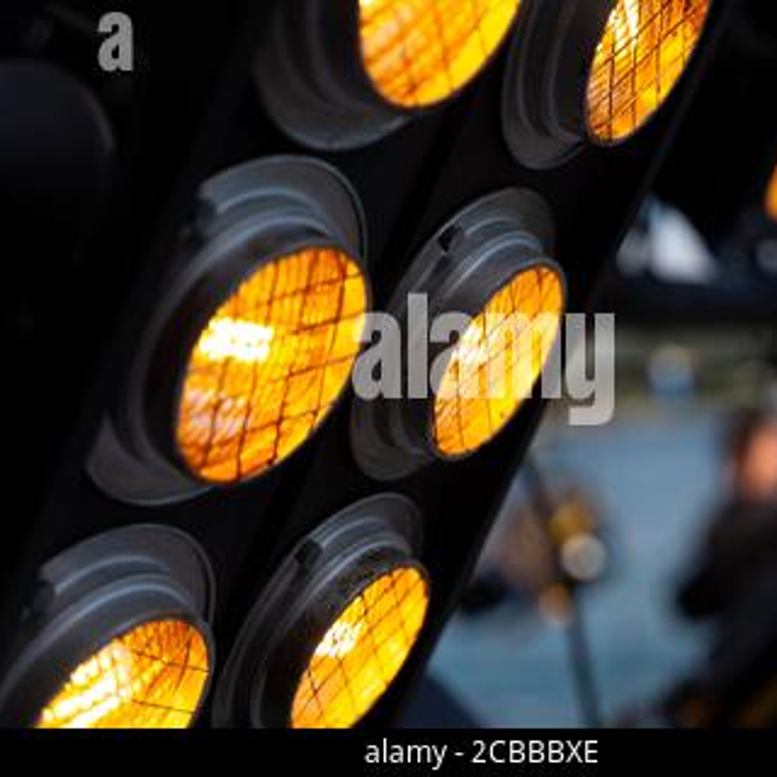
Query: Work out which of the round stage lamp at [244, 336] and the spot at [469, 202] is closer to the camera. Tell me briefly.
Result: The round stage lamp at [244, 336], it seems.
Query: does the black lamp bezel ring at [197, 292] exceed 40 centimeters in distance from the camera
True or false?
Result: true
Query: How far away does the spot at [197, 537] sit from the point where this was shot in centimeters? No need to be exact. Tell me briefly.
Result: 100 centimeters from the camera.
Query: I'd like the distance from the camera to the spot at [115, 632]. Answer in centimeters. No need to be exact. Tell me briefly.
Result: Approximately 89 centimeters.
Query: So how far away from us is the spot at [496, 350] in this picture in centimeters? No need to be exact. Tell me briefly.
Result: It's roughly 107 centimeters from the lens.
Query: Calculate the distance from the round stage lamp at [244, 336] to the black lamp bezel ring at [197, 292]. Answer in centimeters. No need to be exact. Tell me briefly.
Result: Around 3 centimeters, point to point.
